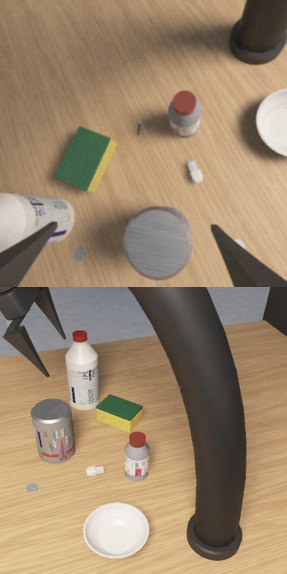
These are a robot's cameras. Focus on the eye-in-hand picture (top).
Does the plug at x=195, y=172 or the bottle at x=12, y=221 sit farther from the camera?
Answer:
the plug
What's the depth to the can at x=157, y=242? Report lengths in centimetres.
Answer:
approximately 25.3 cm
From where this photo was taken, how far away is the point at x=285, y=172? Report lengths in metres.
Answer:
approximately 0.351 m
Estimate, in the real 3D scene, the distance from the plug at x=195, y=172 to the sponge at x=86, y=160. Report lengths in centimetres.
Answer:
approximately 16.5 cm
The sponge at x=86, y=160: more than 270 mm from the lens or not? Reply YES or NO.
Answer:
YES
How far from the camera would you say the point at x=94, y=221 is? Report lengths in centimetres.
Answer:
approximately 38.0 cm
